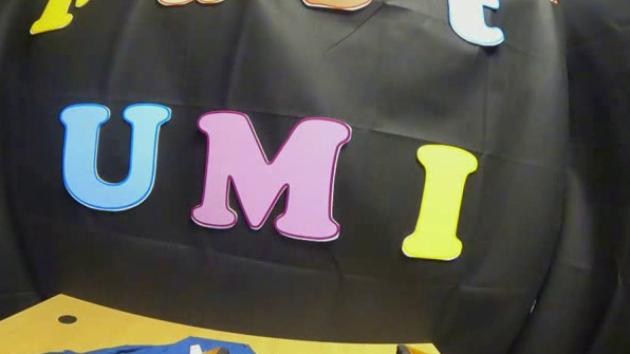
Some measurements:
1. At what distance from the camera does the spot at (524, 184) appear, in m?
roughly 0.818 meters
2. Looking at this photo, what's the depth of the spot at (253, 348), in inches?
roughly 28.8 inches
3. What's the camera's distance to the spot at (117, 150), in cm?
roughly 77.6 centimeters
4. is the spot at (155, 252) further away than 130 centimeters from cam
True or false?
false
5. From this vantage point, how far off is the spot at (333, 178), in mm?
roughly 802 millimeters
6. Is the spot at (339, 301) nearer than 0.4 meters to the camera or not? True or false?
false
